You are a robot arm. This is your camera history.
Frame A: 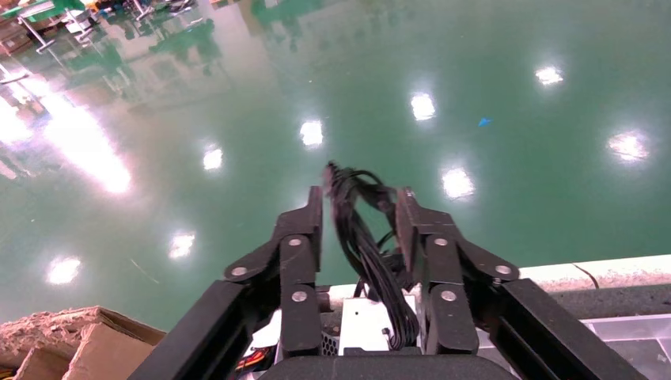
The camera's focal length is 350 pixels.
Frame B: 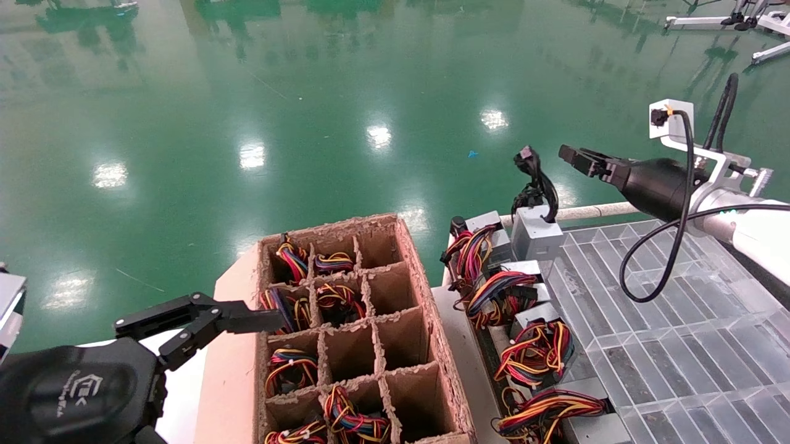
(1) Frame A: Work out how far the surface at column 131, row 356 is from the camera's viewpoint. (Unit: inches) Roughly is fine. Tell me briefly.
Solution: It's roughly 14 inches from the lens.
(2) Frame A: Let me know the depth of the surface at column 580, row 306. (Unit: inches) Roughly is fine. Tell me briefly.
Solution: The camera is 15 inches from the surface at column 580, row 306.
